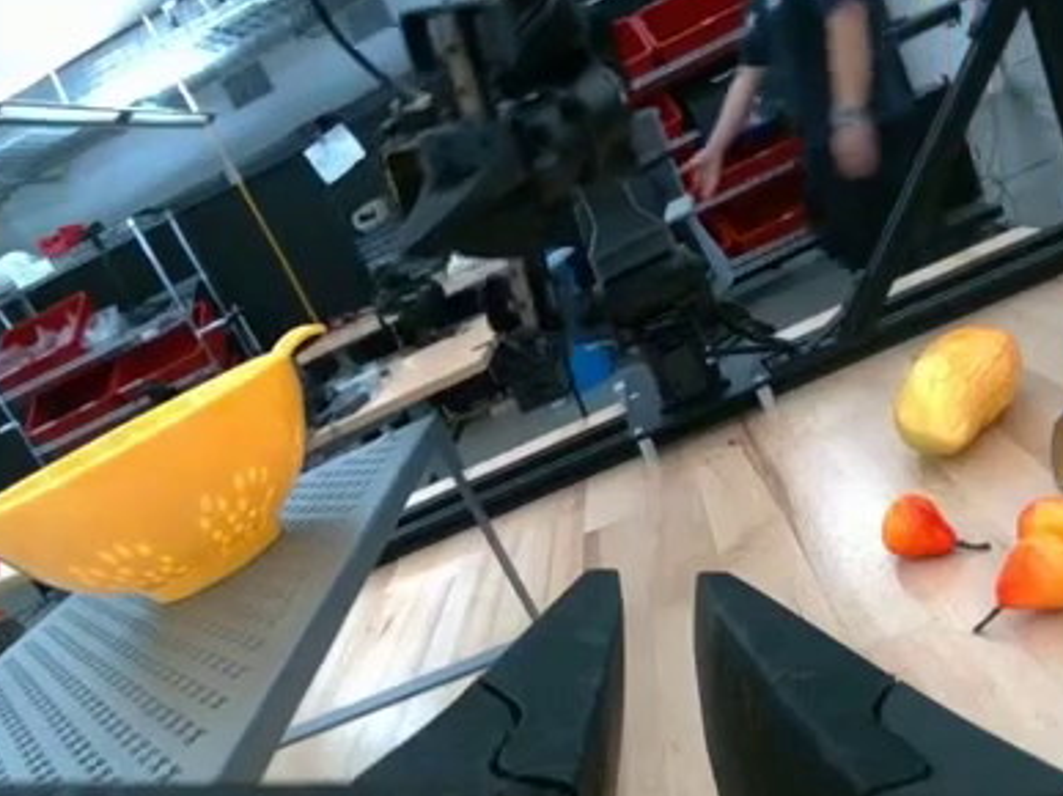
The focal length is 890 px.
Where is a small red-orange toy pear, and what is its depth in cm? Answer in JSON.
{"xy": [1047, 577], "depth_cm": 35.8}
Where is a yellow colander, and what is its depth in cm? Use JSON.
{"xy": [144, 514], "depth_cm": 34.0}
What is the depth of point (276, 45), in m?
4.482
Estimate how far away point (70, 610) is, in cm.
46.4
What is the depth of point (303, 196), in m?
4.723
